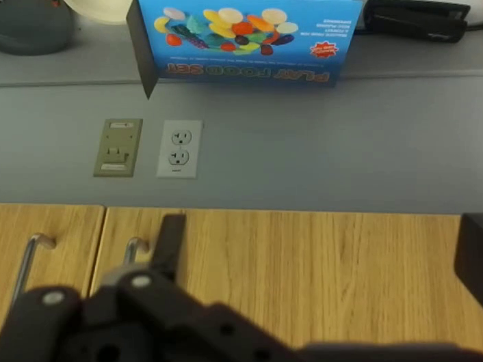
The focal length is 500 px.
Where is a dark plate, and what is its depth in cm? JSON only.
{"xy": [20, 26], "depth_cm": 93.8}
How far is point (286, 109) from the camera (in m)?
0.839
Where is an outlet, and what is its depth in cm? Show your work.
Pixel: (181, 132)
Opposite edges: (159, 146), (197, 151)
Apparent span = √((197 - 159)² + (151 - 146)²) = 38 px
True span ≈ 6.6 cm
Distance from the camera = focal length · true span / apparent span = 500 · 6.6 / 38 = 86.8 cm
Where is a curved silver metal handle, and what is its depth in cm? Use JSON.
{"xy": [38, 240], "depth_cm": 37.8}
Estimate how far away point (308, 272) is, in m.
0.361
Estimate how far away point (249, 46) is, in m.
0.702
